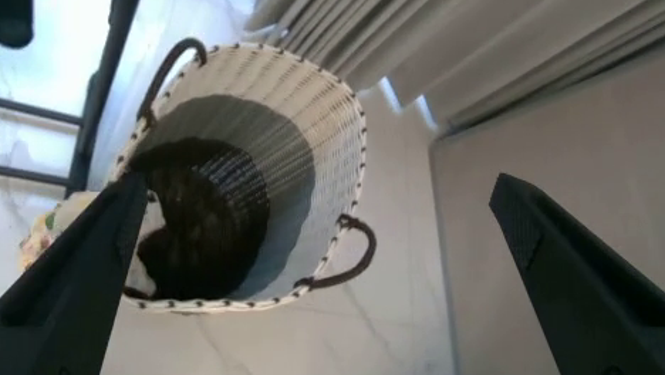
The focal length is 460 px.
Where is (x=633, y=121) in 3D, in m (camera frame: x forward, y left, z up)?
(1.339, -0.815, 0.180)

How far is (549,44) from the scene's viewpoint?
4.799 ft

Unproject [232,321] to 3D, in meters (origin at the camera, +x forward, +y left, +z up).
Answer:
(1.074, 0.240, -0.321)

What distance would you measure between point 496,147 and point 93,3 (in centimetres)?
128.1

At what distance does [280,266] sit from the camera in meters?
0.84

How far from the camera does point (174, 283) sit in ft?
3.25

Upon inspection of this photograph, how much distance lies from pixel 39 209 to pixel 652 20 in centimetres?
167.3

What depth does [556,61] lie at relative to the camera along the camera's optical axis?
153.1 centimetres

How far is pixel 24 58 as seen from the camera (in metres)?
0.94

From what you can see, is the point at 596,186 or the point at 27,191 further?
the point at 596,186

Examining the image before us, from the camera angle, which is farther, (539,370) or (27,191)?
(539,370)

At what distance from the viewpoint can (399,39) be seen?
142.9cm

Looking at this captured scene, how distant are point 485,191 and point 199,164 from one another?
94.2 cm

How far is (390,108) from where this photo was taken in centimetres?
173.2

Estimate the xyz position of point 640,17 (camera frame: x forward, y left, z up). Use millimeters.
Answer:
(1389, -861, 478)

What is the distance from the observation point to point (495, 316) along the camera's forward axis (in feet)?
4.76

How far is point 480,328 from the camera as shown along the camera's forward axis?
57.78 inches

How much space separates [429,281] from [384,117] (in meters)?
0.60

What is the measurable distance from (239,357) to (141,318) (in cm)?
25.2

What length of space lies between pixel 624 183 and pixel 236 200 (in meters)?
1.04
